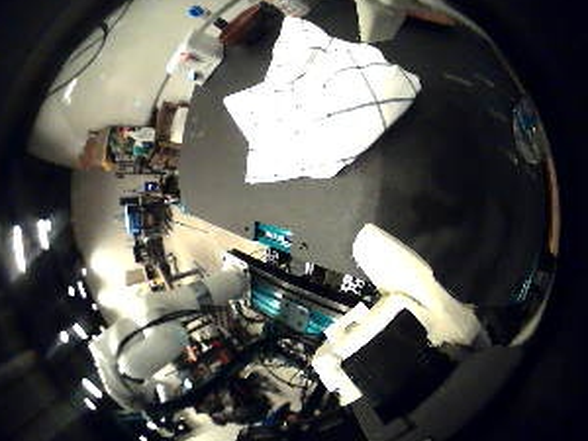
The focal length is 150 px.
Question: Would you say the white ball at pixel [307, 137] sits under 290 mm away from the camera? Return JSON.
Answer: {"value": null}

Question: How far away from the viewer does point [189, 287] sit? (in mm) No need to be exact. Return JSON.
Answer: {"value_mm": 324}

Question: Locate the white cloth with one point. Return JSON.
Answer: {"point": [320, 104]}

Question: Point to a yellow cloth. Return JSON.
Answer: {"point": null}

